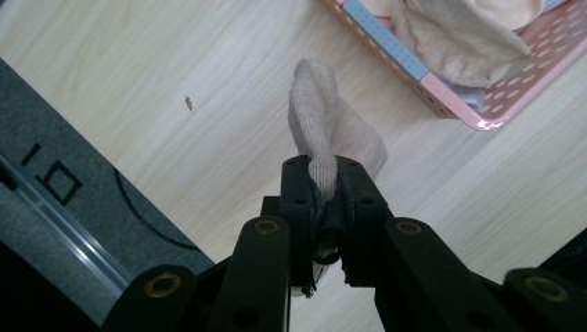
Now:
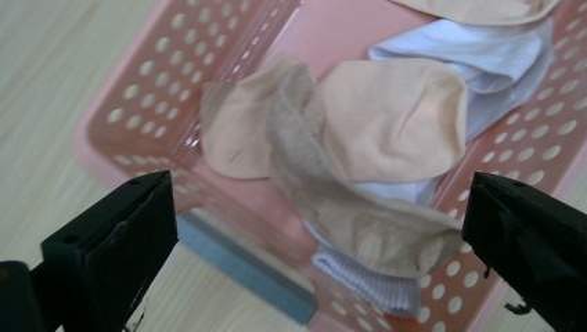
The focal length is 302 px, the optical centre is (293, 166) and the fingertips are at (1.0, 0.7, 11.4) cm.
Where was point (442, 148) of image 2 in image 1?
[525, 7]
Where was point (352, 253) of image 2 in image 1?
[439, 71]
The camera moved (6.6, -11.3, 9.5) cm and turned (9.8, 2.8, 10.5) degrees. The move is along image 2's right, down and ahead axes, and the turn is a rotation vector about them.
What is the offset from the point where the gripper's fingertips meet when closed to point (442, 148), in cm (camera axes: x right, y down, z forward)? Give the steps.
In image 1: (525, 7)
Lens distortion: small
Without the rotation = (525, 7) rotated by (-9.8, -2.8, -10.5) degrees = (461, 39)
Shift in y = 39 − 148 = -109 px
Pixels from centre = 39 − 166 = -127 px
Depth = (focal length × move down − pixels from centre × move ahead) ÷ shift = (302 × (-11.3) − (-127) × 9.5) ÷ (-109) = (-3412.6 − (-1206.5)) ÷ (-109) = -2206.1 ÷ (-109) = 20.2 cm
Right of the camera = (x − centre x) × depth ÷ focal length = (442 − 293) × 20.2 ÷ 302 = 10.0 cm
Down from the camera = (y − centre y) × depth ÷ focal length = (148 − 166) × 20.2 ÷ 302 = -1.2 cm
From the fingertips = (right, down, depth) − fingertips = (10.0, -1.2, 20.2) − (1.0, 0.7, 11.4) = (9.0, -1.9, 8.8) cm
Between the fingers? no
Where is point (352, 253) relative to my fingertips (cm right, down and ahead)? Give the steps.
In image 1: (439, 71)
Lens distortion: small
Without the rotation = (439, 71) rotated by (-9.8, -2.8, -10.5) degrees = (402, 105)
Shift in y = 105 − 253 = -148 px
Pixels from centre = 105 − 166 = -61 px
Depth = (focal length × move down − pixels from centre × move ahead) ÷ shift = (302 × (-11.3) − (-61) × 9.5) ÷ (-148) = (-3412.6 − (-579.5)) ÷ (-148) = -2833.1 ÷ (-148) = 19.1 cm
Right of the camera = (x − centre x) × depth ÷ focal length = (352 − 293) × 19.1 ÷ 302 = 3.7 cm
Down from the camera = (y − centre y) × depth ÷ focal length = (253 − 166) × 19.1 ÷ 302 = 5.5 cm
From the fingertips = (right, down, depth) − fingertips = (3.7, 5.5, 19.1) − (1.0, 0.7, 11.4) = (2.7, 4.8, 7.7) cm
Between the fingers? no
